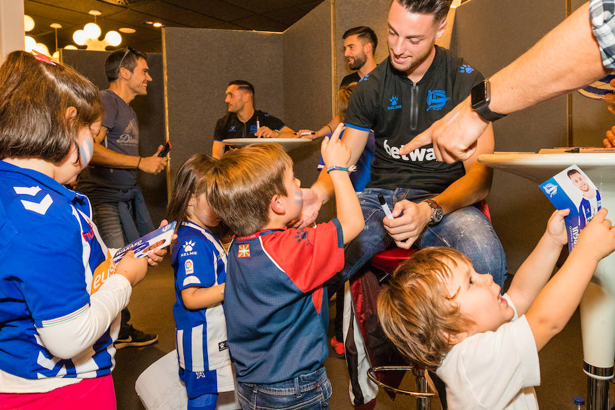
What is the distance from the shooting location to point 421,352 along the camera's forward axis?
101cm

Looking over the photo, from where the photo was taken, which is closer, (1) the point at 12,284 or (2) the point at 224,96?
(1) the point at 12,284

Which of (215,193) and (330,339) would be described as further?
(330,339)

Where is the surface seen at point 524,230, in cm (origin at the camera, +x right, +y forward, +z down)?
(152, 335, 17)

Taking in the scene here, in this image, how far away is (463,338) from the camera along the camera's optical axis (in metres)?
0.99

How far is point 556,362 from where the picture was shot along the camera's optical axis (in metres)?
2.35

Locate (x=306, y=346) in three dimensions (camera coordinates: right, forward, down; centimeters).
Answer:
(0, 121, 35)

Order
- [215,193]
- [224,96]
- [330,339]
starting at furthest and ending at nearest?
1. [224,96]
2. [330,339]
3. [215,193]

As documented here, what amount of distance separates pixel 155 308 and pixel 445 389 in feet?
9.34

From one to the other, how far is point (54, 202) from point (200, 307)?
0.57 meters

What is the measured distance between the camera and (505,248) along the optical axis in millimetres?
3561

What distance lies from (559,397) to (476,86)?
1591 mm

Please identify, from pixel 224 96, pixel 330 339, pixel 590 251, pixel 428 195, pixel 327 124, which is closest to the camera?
pixel 590 251

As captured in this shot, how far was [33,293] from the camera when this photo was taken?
0.91 metres

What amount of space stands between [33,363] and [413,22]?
148cm

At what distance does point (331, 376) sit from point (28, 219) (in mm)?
1748

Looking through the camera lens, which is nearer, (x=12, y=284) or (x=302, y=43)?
(x=12, y=284)

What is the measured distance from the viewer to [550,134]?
304 cm

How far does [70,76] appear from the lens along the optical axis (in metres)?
1.11

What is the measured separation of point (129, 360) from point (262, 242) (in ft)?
6.10

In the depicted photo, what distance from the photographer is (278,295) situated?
3.78ft

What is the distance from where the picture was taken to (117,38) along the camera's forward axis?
22.4 ft

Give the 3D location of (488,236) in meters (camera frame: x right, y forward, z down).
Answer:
(0.52, 1.36, 0.09)
